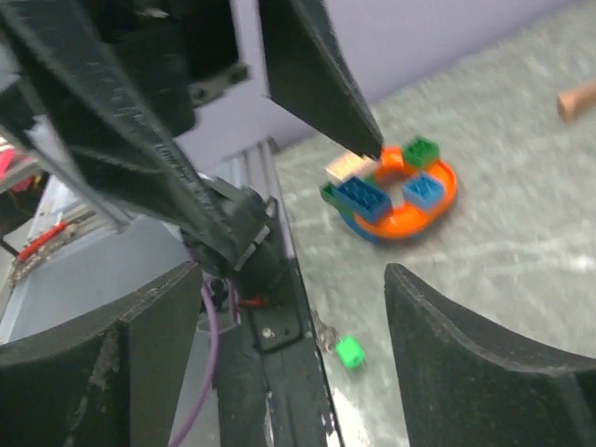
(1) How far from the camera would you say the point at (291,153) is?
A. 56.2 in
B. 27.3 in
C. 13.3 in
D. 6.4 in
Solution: B.
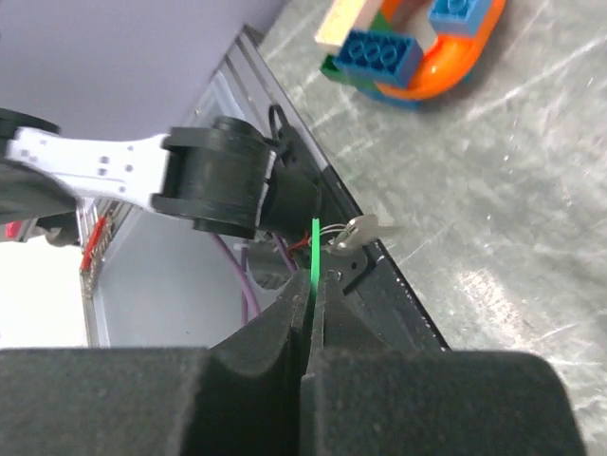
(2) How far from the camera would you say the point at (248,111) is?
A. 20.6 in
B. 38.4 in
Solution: A.
